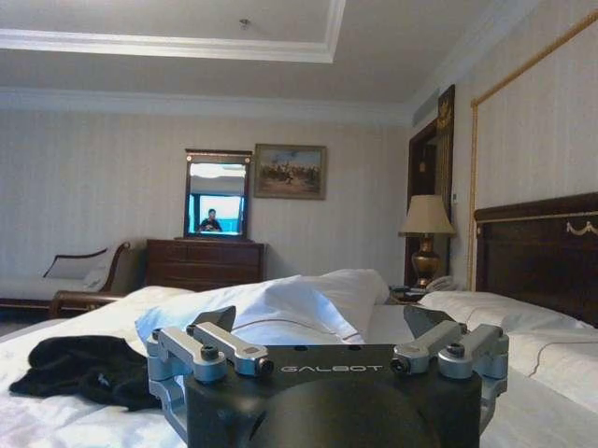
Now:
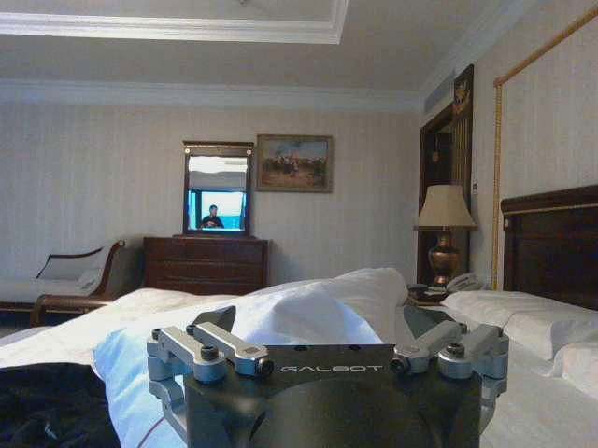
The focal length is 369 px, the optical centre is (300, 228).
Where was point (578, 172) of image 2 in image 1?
[537, 187]
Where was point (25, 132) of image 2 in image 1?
[35, 138]
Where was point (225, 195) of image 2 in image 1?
[223, 199]
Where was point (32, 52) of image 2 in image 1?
[45, 65]
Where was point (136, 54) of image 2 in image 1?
[143, 68]
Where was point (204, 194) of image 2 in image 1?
[202, 198]
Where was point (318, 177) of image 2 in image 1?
[312, 185]
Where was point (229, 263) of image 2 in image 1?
[227, 265]
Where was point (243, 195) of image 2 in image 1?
[241, 200]
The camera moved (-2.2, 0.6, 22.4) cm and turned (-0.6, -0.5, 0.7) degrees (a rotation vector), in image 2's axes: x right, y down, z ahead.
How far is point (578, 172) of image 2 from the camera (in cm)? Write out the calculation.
Match in image 1: (537, 187)
Lens distortion: small
With the camera's turn undone = (537, 187) rotated by (0.6, 0.5, -0.7) degrees = (541, 180)
Parallax in x = 541 − 578 = -37 px
Pixels from centre = 541 − 300 = 241 px
Depth = (focal length × move right − pixels from centre × move ahead) / parallax = (369 × (-2.2) − 241 × 22.4) / (-37) = (-811.8 − 5398.4) / (-37) = -6210.2 / (-37) = 167.8 cm
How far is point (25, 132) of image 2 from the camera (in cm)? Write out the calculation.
Match in image 1: (35, 138)
Lens distortion: small
With the camera's turn undone = (35, 138) rotated by (0.6, 0.5, -0.7) degrees = (38, 138)
Parallax in x = 38 − 25 = 13 px
Pixels from centre = 38 − 300 = -262 px
Depth = (focal length × move right − pixels from centre × move ahead) / parallax = (369 × (-2.2) − (-262) × 22.4) / 13 = (-811.8 − (-5868.8)) / 13 = 5057 / 13 = 389.0 cm
